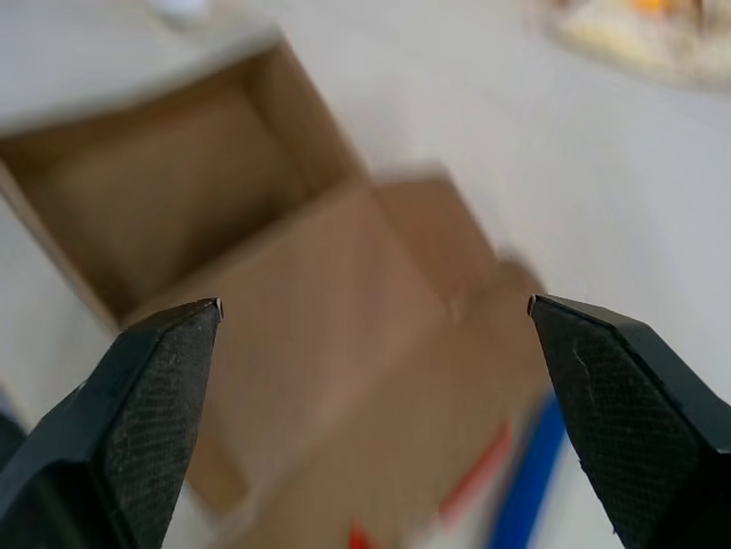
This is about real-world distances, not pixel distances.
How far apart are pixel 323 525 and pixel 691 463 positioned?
0.140 m

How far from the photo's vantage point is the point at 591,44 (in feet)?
1.478

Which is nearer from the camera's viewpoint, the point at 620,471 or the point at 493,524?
the point at 620,471

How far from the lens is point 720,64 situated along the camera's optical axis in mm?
428

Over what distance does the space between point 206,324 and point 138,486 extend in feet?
0.119

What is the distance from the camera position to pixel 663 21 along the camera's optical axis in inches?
17.33

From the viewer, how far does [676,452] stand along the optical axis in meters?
0.058

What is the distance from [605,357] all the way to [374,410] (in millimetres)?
145

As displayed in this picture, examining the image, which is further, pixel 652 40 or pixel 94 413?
pixel 652 40

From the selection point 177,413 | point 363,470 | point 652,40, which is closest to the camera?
point 177,413

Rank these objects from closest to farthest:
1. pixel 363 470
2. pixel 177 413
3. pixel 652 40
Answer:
1. pixel 177 413
2. pixel 363 470
3. pixel 652 40

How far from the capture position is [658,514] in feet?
0.200

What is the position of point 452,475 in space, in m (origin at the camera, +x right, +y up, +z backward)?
(0.042, -0.089, -0.199)

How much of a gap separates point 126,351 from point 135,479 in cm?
1.9

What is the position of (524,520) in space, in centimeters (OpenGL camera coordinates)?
(7.1, -10.6, -19.1)

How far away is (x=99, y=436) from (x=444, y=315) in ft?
0.652

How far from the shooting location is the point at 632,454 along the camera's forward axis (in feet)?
0.215

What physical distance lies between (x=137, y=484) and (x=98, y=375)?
1.6cm

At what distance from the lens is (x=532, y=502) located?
7.69 inches

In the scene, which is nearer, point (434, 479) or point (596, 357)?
point (596, 357)

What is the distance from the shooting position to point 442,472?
0.653ft

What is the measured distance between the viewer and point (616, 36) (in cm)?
44.2

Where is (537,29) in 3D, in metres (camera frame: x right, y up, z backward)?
(0.193, 0.266, -0.479)
